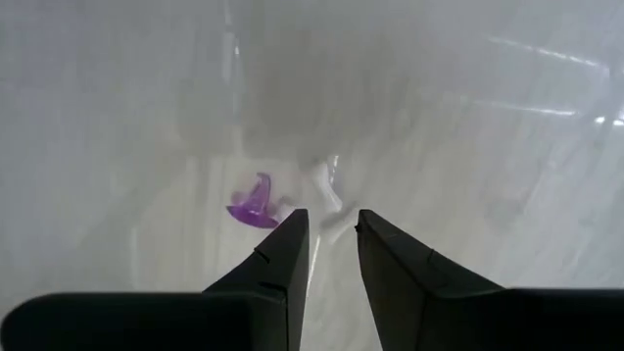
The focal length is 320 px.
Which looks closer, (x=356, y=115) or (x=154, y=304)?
(x=154, y=304)

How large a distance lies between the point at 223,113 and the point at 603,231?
8.14 inches

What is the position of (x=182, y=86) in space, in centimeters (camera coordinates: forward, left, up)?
(12.8, 5.3, 3.6)

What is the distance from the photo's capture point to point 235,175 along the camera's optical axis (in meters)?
0.14

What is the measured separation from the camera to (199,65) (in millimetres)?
126

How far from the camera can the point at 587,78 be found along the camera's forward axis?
140 millimetres

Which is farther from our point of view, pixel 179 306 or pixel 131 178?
pixel 131 178

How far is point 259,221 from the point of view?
0.15 m

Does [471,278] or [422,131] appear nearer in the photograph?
[471,278]

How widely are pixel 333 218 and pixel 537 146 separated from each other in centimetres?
10.3

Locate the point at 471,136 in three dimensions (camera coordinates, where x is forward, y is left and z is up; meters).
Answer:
(0.146, -0.073, 0.018)

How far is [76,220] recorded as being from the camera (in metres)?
0.15

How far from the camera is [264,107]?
13.4cm

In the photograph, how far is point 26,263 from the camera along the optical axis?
0.15 meters

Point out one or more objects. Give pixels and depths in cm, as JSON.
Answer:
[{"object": "purple trinket", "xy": [255, 206], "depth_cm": 15.0}]

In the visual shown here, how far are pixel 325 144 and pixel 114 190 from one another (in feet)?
0.32

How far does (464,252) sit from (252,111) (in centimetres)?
13.1

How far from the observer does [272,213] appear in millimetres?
152
